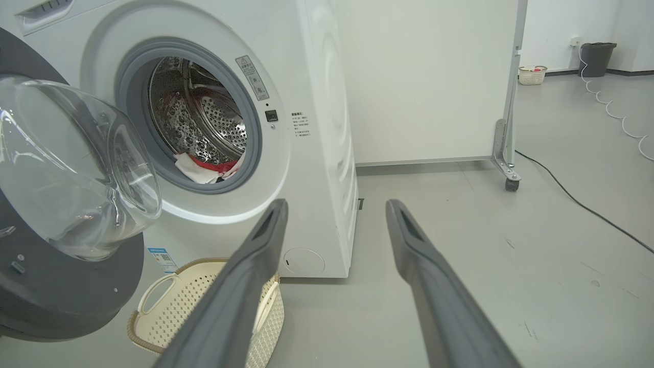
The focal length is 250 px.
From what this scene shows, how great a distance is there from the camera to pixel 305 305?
1.921ft

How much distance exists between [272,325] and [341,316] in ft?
0.503

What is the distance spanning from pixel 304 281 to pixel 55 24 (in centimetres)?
71.0

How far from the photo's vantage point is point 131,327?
432 mm

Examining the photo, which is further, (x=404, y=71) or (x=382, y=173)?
(x=382, y=173)

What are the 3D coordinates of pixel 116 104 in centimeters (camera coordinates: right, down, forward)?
(-41.5, -15.5, 48.5)

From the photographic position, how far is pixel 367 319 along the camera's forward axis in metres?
0.535

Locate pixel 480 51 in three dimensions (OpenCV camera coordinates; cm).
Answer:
(48.4, -41.3, 77.9)

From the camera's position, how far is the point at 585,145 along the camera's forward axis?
1.042 metres

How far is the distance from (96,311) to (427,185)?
970mm

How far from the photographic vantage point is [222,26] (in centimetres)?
37.8

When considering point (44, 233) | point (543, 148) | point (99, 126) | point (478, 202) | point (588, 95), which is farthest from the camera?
point (588, 95)

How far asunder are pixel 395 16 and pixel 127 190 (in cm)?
83.2

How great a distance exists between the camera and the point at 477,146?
0.950 meters

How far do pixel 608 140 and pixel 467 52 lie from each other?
0.856m

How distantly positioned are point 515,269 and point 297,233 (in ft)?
1.736

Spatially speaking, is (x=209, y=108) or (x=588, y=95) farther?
(x=588, y=95)

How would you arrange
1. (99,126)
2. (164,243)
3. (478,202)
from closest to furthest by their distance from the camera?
(99,126)
(164,243)
(478,202)

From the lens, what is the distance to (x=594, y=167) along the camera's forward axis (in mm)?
895

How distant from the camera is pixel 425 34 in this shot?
2.560ft

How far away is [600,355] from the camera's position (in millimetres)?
410

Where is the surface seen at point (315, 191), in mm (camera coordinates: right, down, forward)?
(-21, 18, 496)

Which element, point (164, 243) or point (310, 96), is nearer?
point (310, 96)
